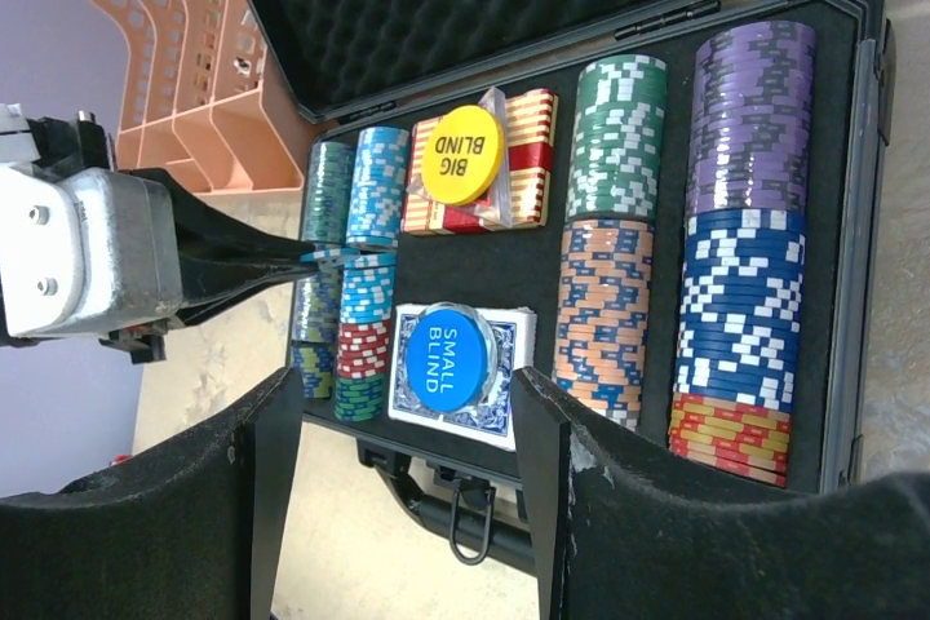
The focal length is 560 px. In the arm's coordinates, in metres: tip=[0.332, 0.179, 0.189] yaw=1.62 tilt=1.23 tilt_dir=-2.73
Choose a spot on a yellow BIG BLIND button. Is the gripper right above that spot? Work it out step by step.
Yellow BIG BLIND button: pixel (464, 147)
Where the gripper would land: (604, 390)
Error right in the image ~ -0.056 m
Error up in the image ~ 0.121 m
Image right, in the arm's axes = (cos(yaw), sin(yaw)) = (cos(1.62), sin(1.62)) = (-0.049, 0.999)
Image up, in the arm's axes = (-sin(yaw), cos(yaw)) = (-0.999, -0.049)
Move = error right * image right + error up * image up = -0.056 * (-0.049, 0.999) + 0.121 * (-0.999, -0.049) = (-0.118, -0.062) m
Target = tip + move = (0.332, 0.179) + (-0.118, -0.062) = (0.214, 0.117) m
Distance to move = sqrt((-0.118)**2 + (-0.062)**2) = 0.133 m
Lined up (within 0.02 m)? 0.133 >= 0.02, so no
